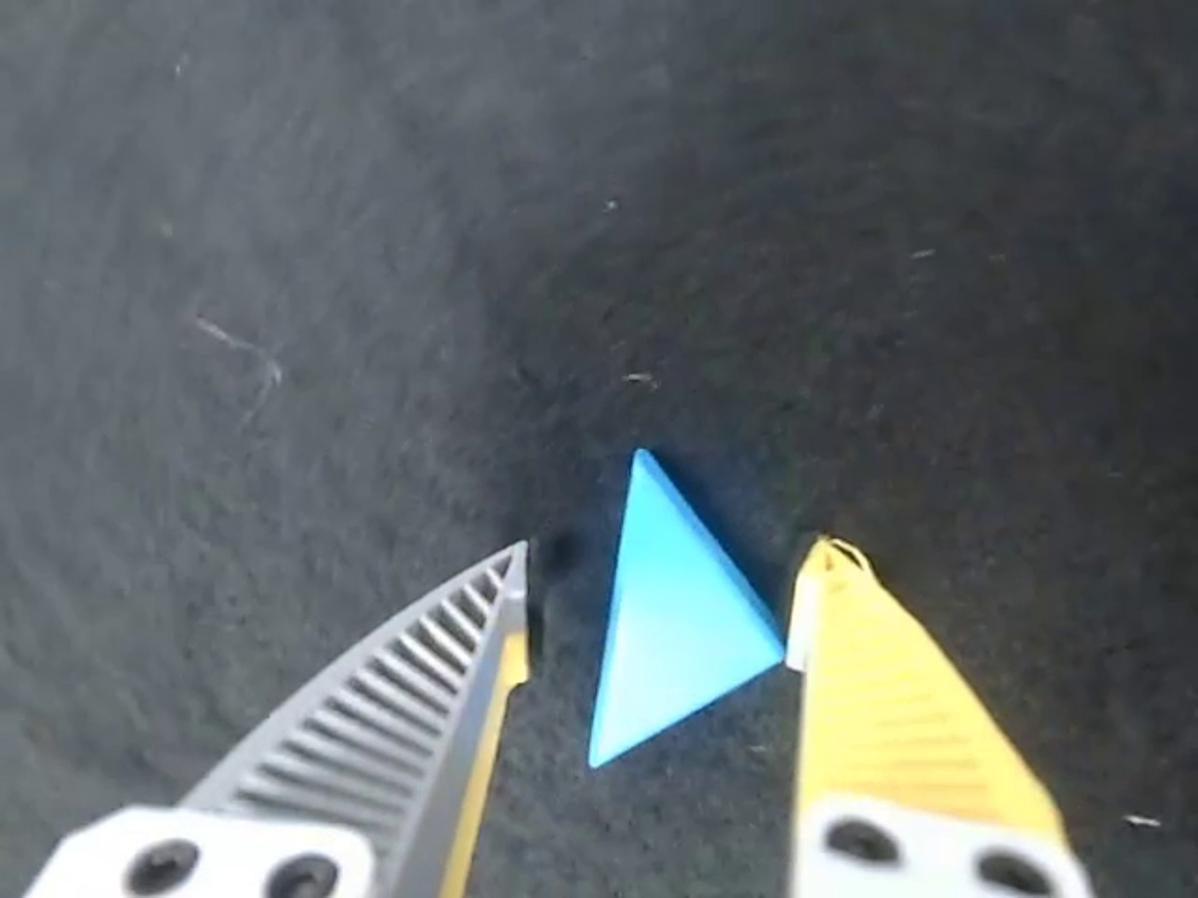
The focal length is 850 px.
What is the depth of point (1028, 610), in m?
0.104
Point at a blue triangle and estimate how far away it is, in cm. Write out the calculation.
Pixel: (693, 635)
Edge pixels: (612, 607), (775, 632)
Apparent size = sqrt((775 - 612)^2 + (632 - 607)^2) = 165 px
Physical size ≈ 2.1 cm
Depth = focal length * physical size / apparent size = 850 * 2.1 / 165 = 10.8 cm
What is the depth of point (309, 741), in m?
0.087
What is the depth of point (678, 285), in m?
0.097
